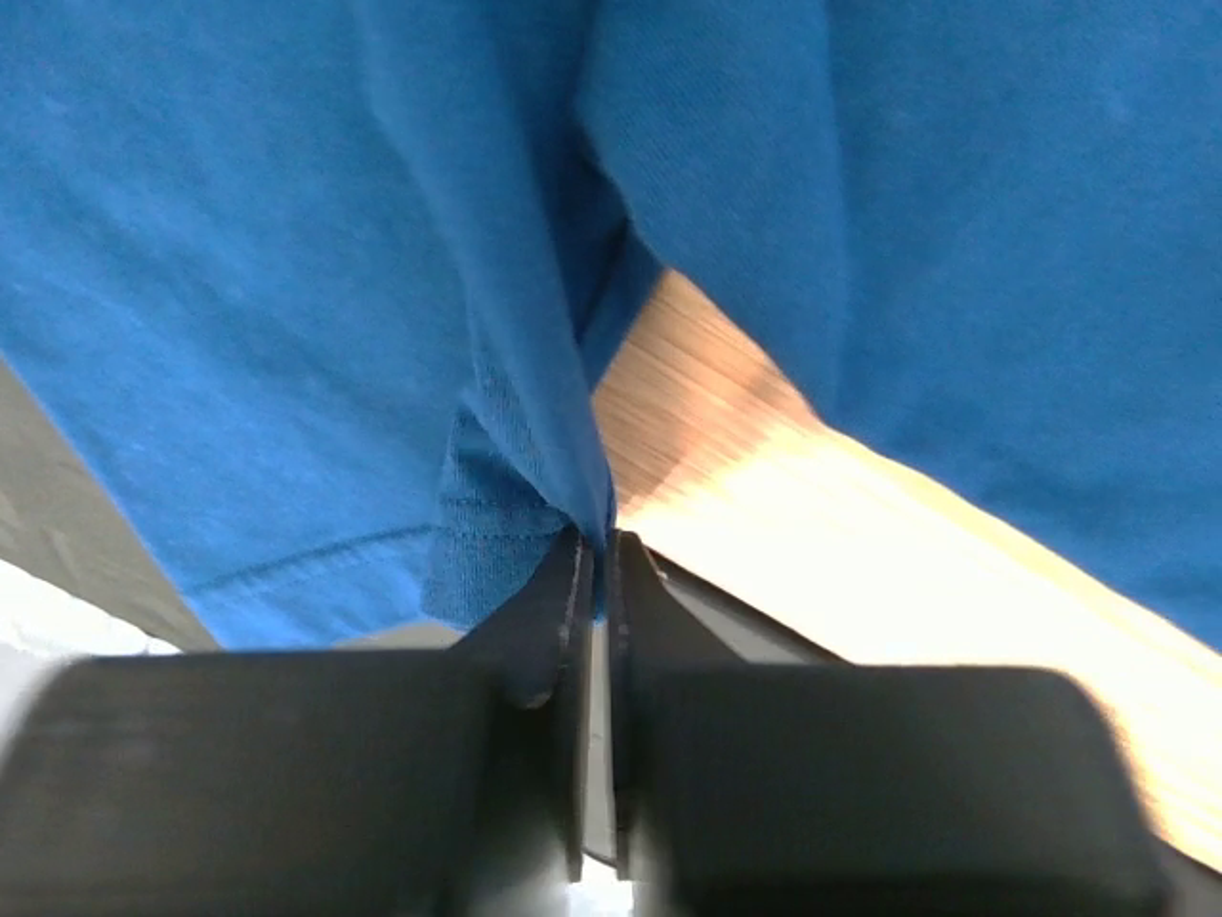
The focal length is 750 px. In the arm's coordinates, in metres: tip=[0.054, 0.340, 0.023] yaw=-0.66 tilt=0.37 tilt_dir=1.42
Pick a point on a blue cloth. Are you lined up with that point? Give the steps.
Blue cloth: at (333, 249)
Spot straight below the gripper: (611, 512)
Gap right in the picture ≈ -0.052 m
Gap up in the picture ≈ 0.054 m
Picture right, in the arm's axes = (cos(yaw), sin(yaw)) = (cos(-0.66), sin(-0.66)) = (0.790, -0.613)
Picture up, in the arm's axes = (-sin(yaw), cos(yaw)) = (0.613, 0.790)
Move = gap right · picture right + gap up · picture up = -0.052 · (0.790, -0.613) + 0.054 · (0.613, 0.790) = (-0.008, 0.075) m
Target = tip + move = (0.054, 0.340) + (-0.008, 0.075) = (0.046, 0.415) m
Length of the move = √((-0.008)² + 0.075²) = 0.075 m
Lined up (within 0.02 m)? 0.075 ≥ 0.02, so no
